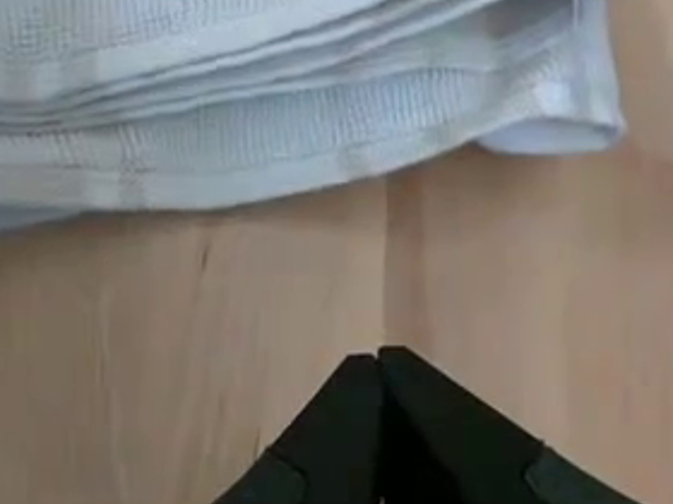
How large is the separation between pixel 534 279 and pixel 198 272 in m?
0.078

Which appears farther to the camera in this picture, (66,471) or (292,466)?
(66,471)

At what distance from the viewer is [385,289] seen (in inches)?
6.69

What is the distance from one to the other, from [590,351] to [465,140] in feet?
0.187

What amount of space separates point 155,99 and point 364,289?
0.059m

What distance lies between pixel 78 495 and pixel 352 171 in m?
0.086

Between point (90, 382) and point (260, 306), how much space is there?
3.7cm

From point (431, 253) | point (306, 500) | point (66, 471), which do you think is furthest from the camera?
point (431, 253)

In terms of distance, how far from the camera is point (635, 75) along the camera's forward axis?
0.681 feet

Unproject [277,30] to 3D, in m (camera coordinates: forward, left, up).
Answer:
(0.145, 0.011, 0.042)

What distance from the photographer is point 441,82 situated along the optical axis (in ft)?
0.551

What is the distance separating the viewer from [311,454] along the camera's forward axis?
0.072 m

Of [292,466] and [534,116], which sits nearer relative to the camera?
[292,466]

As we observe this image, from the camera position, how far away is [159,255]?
15.7 centimetres

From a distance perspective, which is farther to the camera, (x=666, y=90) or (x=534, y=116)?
(x=666, y=90)

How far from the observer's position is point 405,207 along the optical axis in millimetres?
177

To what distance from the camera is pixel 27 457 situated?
0.140m

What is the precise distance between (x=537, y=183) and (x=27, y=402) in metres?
0.124

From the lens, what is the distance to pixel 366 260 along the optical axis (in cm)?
17.0

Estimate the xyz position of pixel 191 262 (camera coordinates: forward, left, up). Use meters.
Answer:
(0.159, 0.030, -0.002)

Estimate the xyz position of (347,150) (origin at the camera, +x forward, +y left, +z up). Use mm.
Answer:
(170, -2, 22)

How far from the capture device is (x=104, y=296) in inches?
5.97

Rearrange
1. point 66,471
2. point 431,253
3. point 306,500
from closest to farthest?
point 306,500, point 66,471, point 431,253
